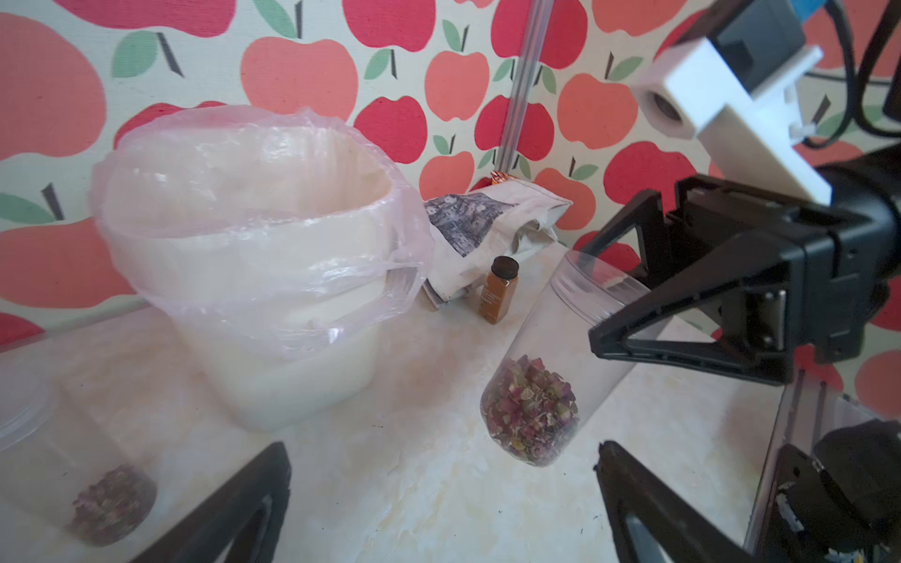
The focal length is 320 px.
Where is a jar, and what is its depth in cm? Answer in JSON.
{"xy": [549, 385], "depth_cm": 18.8}
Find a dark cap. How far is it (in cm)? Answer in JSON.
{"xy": [505, 268], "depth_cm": 49.8}
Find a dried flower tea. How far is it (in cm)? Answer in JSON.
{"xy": [530, 413], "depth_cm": 19.6}
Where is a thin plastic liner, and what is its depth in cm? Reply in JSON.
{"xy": [208, 233], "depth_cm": 19.8}
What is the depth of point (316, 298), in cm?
23.7
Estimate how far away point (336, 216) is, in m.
0.23
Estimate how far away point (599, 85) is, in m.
0.68
